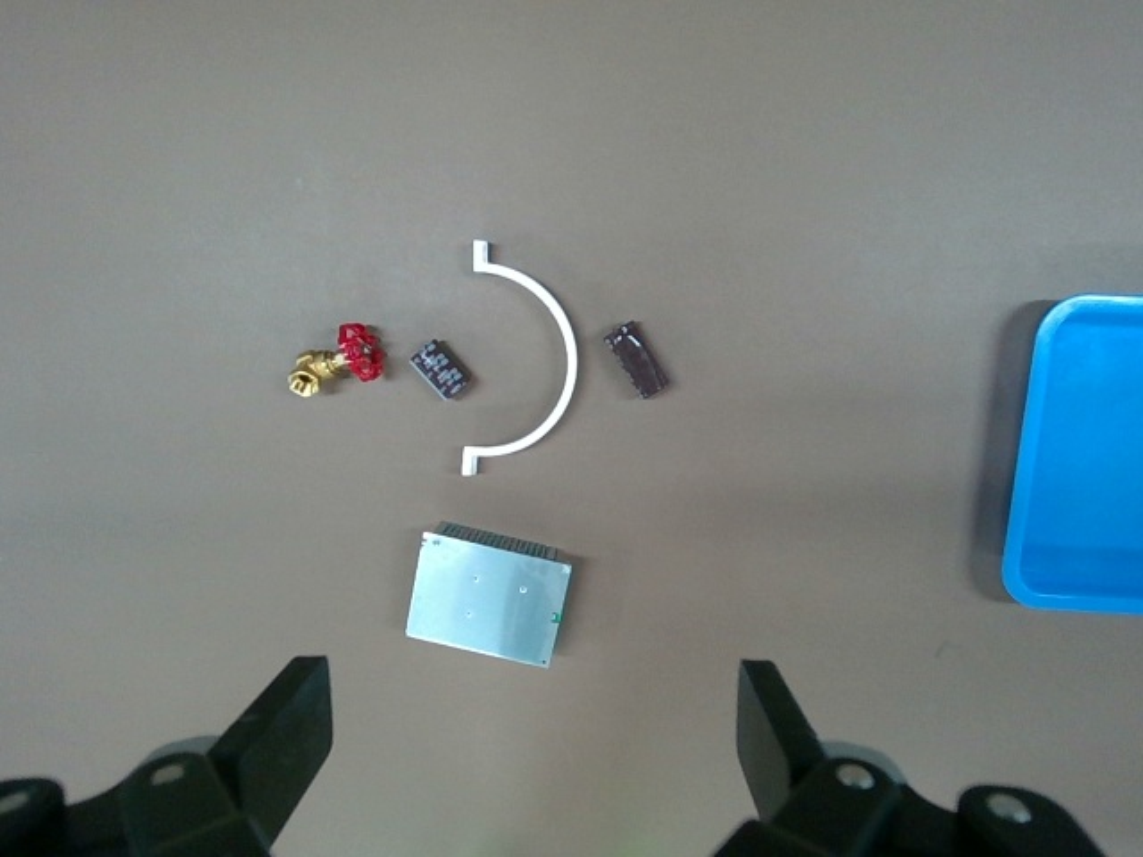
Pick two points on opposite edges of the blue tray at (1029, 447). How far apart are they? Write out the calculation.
Actual size ~ 26.4 cm
Opposite edges: (1071, 299), (1071, 611)
Size in pixels = 611 - 299 = 312 px
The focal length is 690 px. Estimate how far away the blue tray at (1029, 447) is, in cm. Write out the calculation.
Depth = focal length * actual size / size in pixels = 690 * 26.4 / 312 = 58.4 cm
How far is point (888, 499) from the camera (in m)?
0.61
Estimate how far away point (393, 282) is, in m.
0.59
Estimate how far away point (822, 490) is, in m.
0.61
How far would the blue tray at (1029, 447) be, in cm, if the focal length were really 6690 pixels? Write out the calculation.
Depth = focal length * actual size / size in pixels = 6690 * 26.4 / 312 = 566.1 cm
